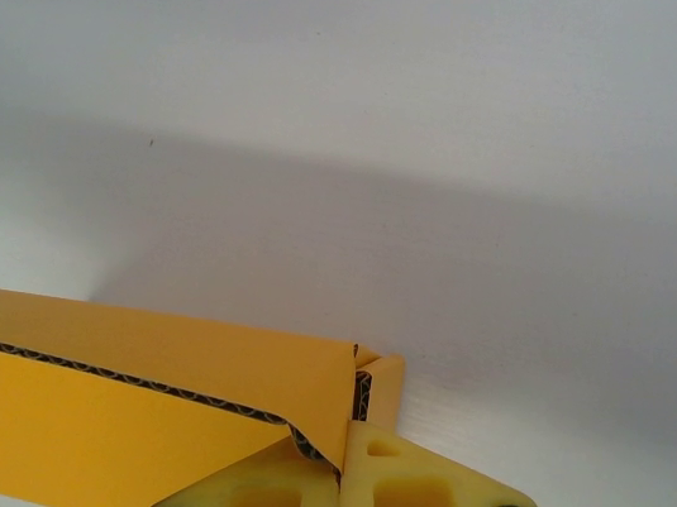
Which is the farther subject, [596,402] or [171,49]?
[171,49]

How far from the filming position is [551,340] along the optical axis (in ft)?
0.634

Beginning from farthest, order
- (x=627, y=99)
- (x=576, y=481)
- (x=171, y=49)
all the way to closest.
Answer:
1. (x=171, y=49)
2. (x=627, y=99)
3. (x=576, y=481)

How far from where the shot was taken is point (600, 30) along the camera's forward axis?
227 mm

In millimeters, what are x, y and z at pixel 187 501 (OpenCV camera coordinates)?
(-20, 34, 65)

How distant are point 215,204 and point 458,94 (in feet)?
0.406

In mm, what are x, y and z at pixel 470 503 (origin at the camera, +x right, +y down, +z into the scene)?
(17, 33, 64)

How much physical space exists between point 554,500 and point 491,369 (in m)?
0.051

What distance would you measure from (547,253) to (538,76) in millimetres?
84

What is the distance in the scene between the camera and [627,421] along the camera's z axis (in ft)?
0.595

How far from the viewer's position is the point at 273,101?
0.244m

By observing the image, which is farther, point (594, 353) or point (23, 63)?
point (23, 63)

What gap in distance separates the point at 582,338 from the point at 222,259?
155mm

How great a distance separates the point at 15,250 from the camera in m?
0.243

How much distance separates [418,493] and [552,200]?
16.8cm

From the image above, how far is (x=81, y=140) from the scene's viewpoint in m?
0.255

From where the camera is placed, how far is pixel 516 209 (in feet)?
0.689

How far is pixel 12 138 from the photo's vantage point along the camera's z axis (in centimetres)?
26.3

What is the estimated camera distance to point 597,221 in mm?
204

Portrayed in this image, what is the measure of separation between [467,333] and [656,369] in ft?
0.230

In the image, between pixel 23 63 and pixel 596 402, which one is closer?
pixel 596 402

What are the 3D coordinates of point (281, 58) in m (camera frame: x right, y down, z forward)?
(-0.029, -0.098, 0.250)

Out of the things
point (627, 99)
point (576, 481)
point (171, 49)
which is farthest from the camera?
point (171, 49)
